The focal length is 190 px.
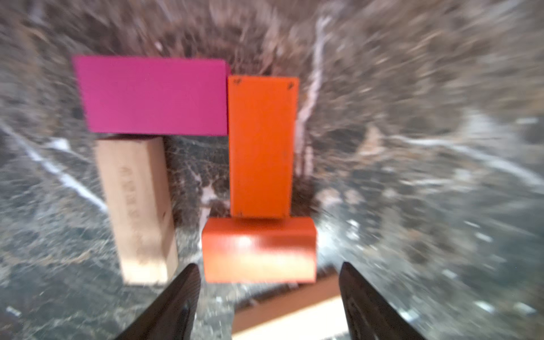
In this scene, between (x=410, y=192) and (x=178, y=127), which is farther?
(x=410, y=192)

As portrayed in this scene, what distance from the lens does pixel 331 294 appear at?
113 mm

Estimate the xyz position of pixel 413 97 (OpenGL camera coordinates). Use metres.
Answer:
(0.072, 0.031, -0.094)

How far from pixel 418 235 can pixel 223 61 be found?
0.458 feet

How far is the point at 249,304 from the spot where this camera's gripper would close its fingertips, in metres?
0.053

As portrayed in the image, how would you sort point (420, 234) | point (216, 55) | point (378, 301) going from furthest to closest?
1. point (420, 234)
2. point (216, 55)
3. point (378, 301)

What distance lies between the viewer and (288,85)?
0.079m

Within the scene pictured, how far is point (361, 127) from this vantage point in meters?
0.098

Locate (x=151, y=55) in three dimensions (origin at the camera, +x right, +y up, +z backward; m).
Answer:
(-0.054, 0.048, -0.089)

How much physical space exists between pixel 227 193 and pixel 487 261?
0.167m

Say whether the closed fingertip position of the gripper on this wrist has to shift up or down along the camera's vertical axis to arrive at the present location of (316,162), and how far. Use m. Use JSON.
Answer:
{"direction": "up", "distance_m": 0.052}

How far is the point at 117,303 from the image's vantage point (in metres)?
0.128

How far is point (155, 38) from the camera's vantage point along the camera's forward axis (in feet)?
0.285

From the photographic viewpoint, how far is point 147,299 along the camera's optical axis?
0.418 ft

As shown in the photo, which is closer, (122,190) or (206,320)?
(122,190)

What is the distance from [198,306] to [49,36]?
0.526 ft

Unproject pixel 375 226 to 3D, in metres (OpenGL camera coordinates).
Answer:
(0.064, -0.034, -0.113)

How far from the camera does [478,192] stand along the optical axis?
0.353ft

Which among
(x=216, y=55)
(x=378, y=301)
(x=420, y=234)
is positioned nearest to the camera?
(x=378, y=301)

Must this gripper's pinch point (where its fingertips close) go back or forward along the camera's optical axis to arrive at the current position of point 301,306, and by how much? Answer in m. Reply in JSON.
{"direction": "forward", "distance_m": 0.020}

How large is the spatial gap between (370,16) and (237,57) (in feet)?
0.204

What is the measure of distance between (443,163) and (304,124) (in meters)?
0.079

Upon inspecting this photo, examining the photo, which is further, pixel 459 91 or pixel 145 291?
pixel 145 291

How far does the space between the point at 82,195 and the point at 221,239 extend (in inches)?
3.32

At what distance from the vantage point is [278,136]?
8.4cm

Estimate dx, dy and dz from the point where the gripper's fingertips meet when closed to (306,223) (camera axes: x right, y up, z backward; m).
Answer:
(0.021, 0.022, -0.005)

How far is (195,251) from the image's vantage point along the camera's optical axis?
0.386 feet
